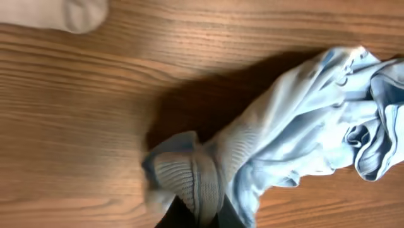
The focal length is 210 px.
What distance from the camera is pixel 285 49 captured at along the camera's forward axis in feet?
0.742

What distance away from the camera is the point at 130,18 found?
7.21 inches

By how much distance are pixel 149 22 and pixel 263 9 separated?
114 millimetres

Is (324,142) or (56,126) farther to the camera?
(324,142)

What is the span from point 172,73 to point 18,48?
13.1 cm

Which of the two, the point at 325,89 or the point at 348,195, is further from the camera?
the point at 348,195

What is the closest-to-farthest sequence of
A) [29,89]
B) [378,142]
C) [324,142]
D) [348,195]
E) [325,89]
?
[29,89] → [325,89] → [324,142] → [378,142] → [348,195]

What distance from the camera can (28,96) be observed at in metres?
0.185

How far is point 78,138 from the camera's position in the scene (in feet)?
0.681

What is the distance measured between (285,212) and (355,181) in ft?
0.417

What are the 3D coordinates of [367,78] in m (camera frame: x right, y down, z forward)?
(0.202, -0.044, 0.249)

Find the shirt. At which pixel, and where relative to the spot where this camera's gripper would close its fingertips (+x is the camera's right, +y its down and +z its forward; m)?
[188,174], offset (-0.005, -0.009, -0.011)

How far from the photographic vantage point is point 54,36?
174 mm

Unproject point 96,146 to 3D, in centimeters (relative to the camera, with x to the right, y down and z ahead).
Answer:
(-11.2, 3.4, 21.4)

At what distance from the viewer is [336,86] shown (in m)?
0.237

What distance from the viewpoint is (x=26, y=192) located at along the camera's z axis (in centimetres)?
21.4

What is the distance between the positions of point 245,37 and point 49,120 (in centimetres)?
21.1

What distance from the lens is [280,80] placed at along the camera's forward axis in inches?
8.31
